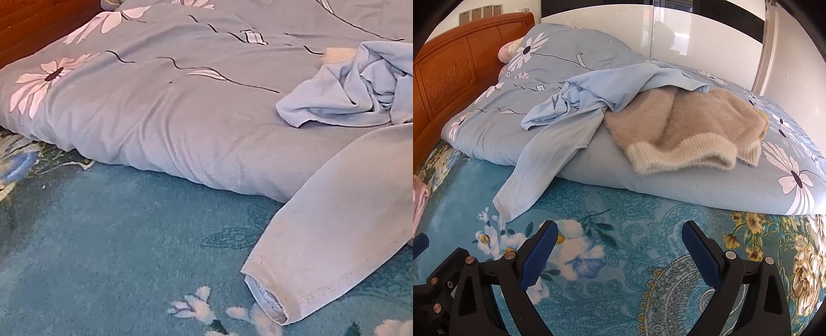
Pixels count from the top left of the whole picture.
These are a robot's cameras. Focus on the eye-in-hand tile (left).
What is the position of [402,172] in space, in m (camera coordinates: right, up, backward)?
(0.157, 0.004, -0.252)

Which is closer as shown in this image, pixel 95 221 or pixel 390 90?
pixel 95 221

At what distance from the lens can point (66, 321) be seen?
233mm

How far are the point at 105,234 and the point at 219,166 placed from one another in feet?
0.383

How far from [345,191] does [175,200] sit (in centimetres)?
15.1

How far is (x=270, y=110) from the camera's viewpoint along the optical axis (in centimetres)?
34.8

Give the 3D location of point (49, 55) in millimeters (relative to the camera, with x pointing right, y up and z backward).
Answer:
(-283, 217, -563)

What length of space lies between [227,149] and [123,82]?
17.3 cm

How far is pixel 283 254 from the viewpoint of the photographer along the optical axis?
0.243 meters

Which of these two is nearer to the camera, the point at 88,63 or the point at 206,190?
the point at 206,190

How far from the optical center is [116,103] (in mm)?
366

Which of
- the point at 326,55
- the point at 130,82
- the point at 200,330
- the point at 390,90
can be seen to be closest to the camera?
the point at 200,330

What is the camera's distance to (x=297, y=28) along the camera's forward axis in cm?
60.9

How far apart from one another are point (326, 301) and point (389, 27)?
710mm

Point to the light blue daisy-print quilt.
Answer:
(160,96)

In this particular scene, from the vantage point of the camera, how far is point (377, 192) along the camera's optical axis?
0.246 m

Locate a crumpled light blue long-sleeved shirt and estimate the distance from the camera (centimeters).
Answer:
(404, 96), 33.3 centimeters

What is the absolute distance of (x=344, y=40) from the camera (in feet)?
1.973

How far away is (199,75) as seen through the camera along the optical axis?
1.328 ft
